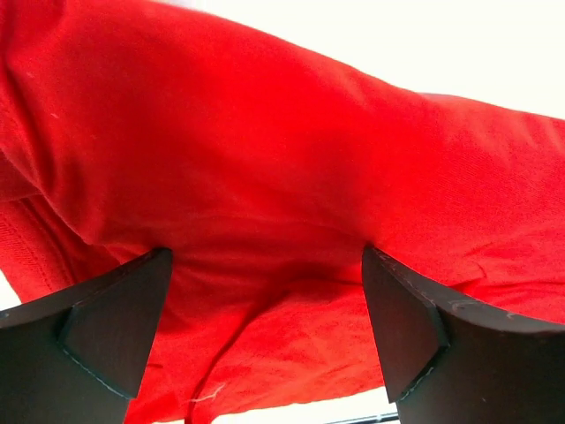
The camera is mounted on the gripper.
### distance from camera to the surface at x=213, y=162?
It's roughly 11.7 cm from the lens.

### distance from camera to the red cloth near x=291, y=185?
It's roughly 12.9 cm from the lens.

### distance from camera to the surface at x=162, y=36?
It's roughly 9.1 cm from the lens.

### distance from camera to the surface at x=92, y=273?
It's roughly 14.4 cm from the lens.

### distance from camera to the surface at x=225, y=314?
It's roughly 16.9 cm from the lens.

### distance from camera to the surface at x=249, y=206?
It's roughly 13.0 cm from the lens.

